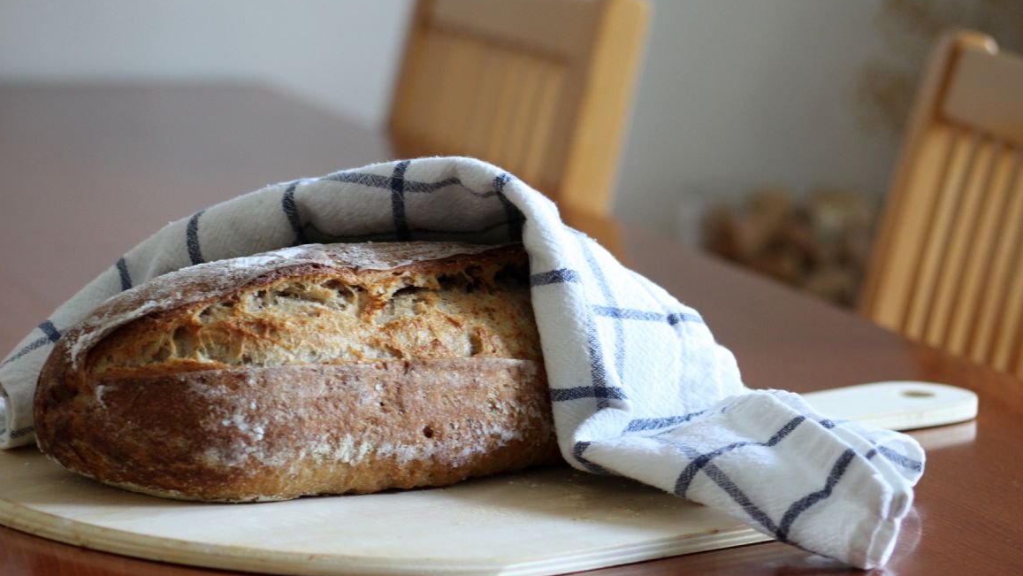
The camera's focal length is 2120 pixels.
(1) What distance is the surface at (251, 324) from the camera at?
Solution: 35.7 in
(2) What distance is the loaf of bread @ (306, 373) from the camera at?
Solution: 35.5 in
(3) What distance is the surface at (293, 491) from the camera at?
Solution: 35.4 in
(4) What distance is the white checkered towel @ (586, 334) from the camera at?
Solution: 37.4 in
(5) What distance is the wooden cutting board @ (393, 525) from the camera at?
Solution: 34.7 in
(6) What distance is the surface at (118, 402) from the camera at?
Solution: 34.9 in
